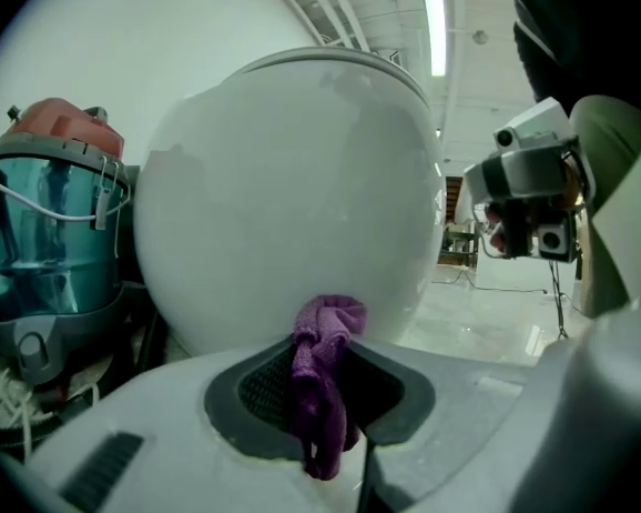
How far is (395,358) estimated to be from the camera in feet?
0.235

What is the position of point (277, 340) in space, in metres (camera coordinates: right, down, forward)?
(-0.027, 0.053, 0.098)

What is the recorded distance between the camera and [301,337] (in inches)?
3.79

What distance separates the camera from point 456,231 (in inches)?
145.18

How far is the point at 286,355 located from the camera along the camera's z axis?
88 millimetres

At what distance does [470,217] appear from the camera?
3.616 m

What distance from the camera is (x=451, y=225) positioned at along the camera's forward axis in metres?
3.990

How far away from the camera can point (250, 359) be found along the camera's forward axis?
71 millimetres

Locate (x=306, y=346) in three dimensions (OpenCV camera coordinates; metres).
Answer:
(-0.008, 0.054, 0.093)

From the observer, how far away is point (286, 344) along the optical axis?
0.093 m

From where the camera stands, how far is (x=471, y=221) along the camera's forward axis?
11.686 feet
